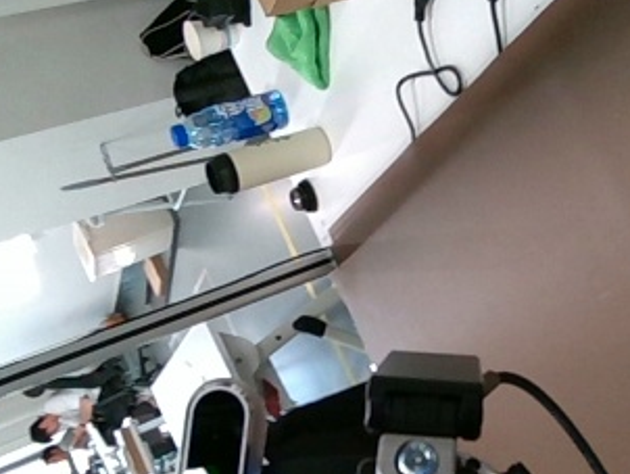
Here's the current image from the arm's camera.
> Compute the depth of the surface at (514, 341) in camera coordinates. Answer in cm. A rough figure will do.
It's about 109 cm away.
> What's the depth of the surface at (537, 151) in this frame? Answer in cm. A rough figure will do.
I'd estimate 92 cm.
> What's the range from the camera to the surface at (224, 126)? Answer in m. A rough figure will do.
Somewhere near 1.48 m.
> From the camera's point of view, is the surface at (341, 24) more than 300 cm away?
No.
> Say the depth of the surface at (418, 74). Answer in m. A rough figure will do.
Somewhere near 1.09 m.
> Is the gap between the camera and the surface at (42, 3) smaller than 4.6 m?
Yes.
